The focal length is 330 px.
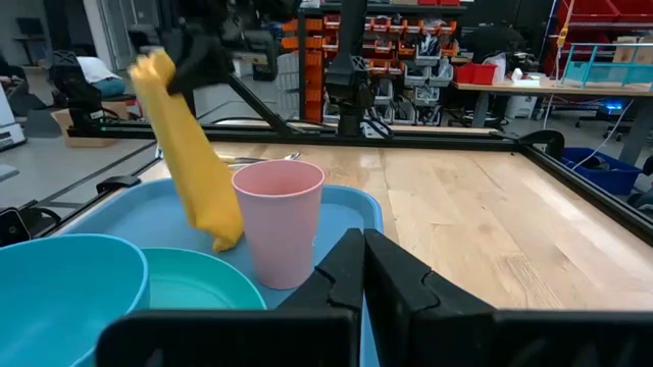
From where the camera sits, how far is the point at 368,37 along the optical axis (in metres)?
1.934

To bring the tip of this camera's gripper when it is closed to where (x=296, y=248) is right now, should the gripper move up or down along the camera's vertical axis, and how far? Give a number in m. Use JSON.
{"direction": "down", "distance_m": 0.038}

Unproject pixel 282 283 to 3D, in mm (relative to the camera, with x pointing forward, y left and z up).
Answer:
(314, 44, -95)

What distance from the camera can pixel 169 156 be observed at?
0.313m

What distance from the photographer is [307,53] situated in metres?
2.228

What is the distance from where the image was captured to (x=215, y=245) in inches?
14.11

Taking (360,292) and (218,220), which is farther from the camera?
(218,220)

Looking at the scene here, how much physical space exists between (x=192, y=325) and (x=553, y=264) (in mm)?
413

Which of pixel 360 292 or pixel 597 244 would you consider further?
pixel 597 244

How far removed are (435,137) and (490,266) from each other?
393 mm

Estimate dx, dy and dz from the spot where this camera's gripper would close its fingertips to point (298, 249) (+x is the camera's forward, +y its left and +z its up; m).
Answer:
(0.186, 0.037, -0.040)

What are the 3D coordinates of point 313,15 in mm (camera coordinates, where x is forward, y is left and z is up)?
(2145, 93, 1103)

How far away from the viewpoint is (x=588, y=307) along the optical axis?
298 millimetres

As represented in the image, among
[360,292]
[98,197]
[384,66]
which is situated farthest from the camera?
[384,66]

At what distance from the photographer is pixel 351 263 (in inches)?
3.00

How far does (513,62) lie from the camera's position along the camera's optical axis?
2.102m

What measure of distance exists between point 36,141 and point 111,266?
3.564m

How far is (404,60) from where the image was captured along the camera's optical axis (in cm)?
192.6

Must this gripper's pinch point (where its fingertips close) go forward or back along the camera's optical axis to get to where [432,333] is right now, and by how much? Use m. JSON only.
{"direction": "back", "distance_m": 0.060}

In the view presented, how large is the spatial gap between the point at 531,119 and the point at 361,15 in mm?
3462

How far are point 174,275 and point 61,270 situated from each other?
0.091 m

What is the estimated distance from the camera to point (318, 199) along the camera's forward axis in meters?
0.287

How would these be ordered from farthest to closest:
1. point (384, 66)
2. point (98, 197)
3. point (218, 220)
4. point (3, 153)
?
point (3, 153)
point (384, 66)
point (98, 197)
point (218, 220)

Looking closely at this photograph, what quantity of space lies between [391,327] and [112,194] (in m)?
0.513

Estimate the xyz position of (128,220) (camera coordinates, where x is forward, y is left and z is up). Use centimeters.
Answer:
(39.8, 24.3, -4.4)

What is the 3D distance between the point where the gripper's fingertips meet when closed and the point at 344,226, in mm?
304
